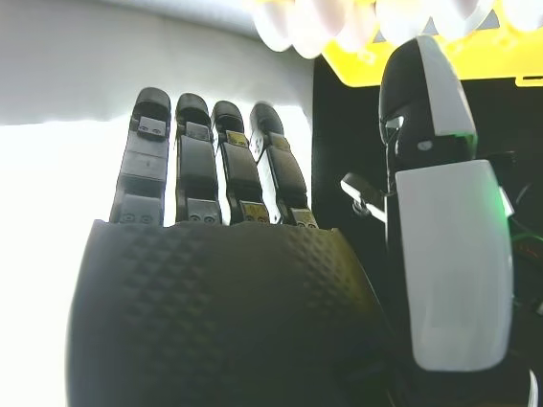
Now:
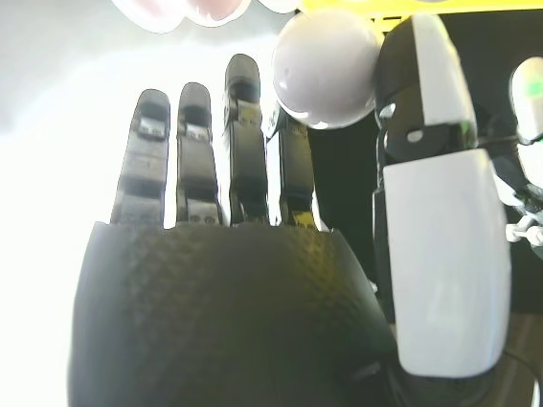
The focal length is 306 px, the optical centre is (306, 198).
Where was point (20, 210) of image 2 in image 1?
[79, 181]
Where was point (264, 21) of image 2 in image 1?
[293, 93]
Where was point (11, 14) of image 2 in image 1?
[131, 40]
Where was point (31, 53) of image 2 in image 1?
[134, 67]
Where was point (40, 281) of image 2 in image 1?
[67, 253]
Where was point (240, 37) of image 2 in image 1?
[276, 99]
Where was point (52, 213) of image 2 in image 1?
[102, 191]
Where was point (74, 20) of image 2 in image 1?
[170, 56]
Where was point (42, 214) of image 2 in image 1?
[94, 191]
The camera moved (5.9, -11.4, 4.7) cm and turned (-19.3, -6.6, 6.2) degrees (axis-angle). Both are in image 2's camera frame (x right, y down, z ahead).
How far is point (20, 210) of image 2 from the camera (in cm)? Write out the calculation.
Same point in image 1: (79, 181)
Lens distortion: too large to triangulate
Depth ≈ 27.8 cm
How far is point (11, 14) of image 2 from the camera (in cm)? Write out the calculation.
Same point in image 1: (131, 40)
Lens distortion: too large to triangulate
Depth ≈ 24.1 cm
